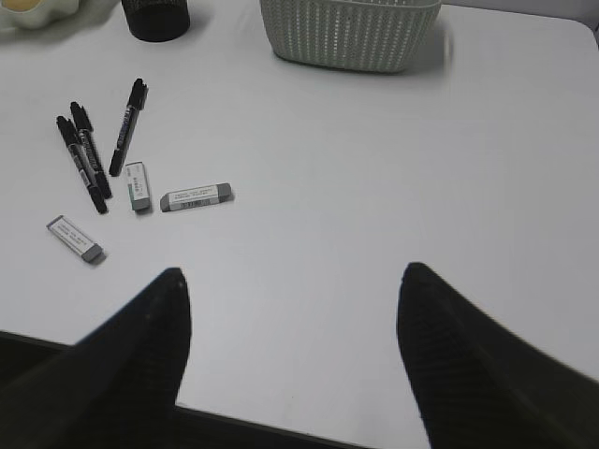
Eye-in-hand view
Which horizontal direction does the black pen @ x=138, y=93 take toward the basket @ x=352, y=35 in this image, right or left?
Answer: Right.
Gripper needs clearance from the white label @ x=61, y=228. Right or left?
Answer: Right.
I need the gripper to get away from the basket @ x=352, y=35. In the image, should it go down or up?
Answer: Down.
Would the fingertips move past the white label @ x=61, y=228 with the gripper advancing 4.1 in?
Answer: No.
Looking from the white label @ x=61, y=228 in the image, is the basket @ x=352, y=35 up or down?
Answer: Up.
